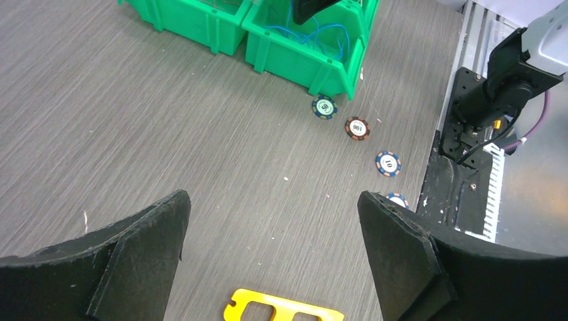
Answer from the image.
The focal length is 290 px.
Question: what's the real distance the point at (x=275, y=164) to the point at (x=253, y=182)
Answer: Approximately 4.1 cm

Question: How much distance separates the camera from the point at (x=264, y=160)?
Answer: Approximately 39.7 cm

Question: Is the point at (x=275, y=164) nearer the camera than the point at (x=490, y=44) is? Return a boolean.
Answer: True

